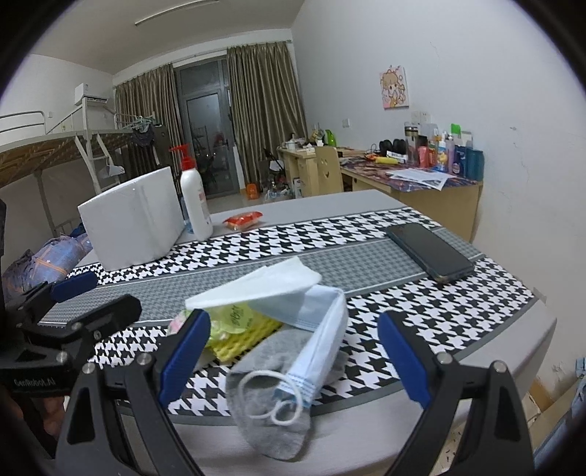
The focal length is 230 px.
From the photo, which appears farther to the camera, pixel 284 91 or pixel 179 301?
pixel 284 91

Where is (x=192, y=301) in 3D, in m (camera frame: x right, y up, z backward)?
(-0.083, -0.042, -0.169)

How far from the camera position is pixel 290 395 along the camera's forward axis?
119mm

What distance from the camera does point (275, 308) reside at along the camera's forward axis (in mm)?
191

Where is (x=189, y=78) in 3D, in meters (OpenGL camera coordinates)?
(-1.832, 3.000, -2.769)

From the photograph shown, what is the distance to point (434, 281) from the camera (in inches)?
9.67

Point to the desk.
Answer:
(476, 352)

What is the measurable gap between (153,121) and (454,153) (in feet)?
12.790

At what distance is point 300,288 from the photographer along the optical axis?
7.02 inches

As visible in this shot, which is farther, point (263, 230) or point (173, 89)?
point (173, 89)

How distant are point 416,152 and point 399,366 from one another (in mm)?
1209

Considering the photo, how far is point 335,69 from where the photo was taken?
1.788 meters

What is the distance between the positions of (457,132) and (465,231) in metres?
0.493

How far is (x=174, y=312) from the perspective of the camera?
25.0cm

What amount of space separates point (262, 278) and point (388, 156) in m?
1.176

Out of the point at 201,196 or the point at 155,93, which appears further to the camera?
the point at 155,93

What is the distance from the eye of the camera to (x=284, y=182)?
9.654 feet

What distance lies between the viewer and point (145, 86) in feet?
8.090
